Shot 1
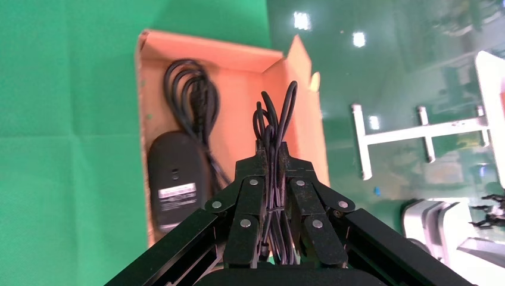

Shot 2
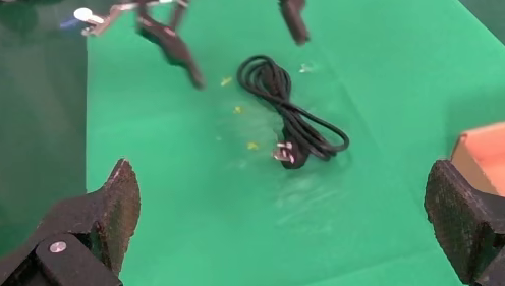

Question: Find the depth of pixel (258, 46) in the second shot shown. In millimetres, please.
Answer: Depth: 651 millimeters.

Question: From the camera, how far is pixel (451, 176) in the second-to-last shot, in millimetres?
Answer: 2422 millimeters, roughly.

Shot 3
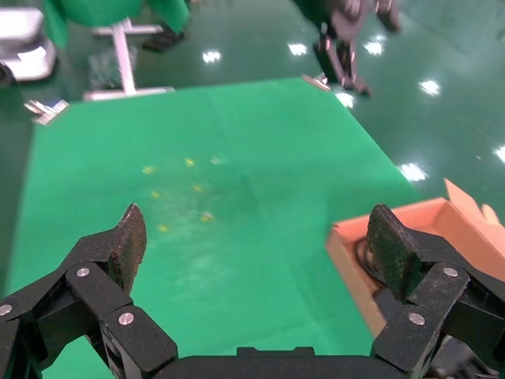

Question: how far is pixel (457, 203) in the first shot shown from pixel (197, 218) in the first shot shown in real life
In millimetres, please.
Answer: I get 2082 millimeters.

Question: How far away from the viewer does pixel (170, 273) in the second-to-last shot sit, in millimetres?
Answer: Around 413 millimeters.

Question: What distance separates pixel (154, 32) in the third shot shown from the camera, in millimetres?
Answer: About 2607 millimeters.

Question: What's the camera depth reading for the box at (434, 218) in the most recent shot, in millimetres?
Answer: Looks like 511 millimeters.

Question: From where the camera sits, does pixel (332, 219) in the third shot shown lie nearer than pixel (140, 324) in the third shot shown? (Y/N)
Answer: N

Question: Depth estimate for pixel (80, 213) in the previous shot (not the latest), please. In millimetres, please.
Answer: That's 113 millimeters.

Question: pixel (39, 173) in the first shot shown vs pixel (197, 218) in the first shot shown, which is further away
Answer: Looks like pixel (39, 173) in the first shot shown.

